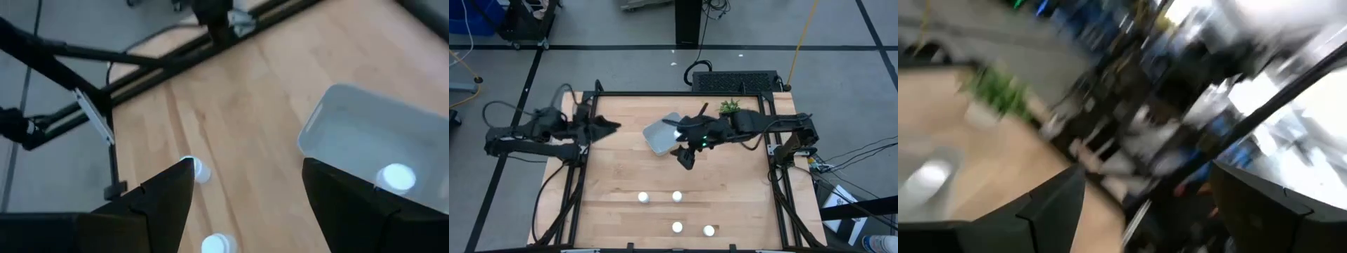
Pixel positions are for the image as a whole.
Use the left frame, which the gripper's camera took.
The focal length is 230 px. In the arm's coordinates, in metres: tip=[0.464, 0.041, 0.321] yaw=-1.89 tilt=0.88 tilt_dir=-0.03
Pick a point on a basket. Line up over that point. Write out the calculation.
Basket: at (365, 133)
Spot straight below the gripper: (294, 221)
Gap right in the picture ≈ 0.143 m
Gap up in the picture ≈ 0.142 m
Picture right, in the arm's axes = (cos(yaw), sin(yaw)) = (cos(-1.89), sin(-1.89)) = (-0.314, -0.949)
Picture up, in the arm's axes = (-sin(yaw), cos(yaw)) = (0.949, -0.314)
Move = gap right × picture right + gap up × picture up = 0.143 × (-0.314, -0.949) + 0.142 × (0.949, -0.314) = (0.090, -0.180) m
Goal = tip + move = (0.464, 0.041) + (0.090, -0.180) = (0.554, -0.139) m
Length of the move = √(0.090² + (-0.180)²) = 0.201 m
Lined up already (within 0.02 m)? 0.201 ≥ 0.02, so no
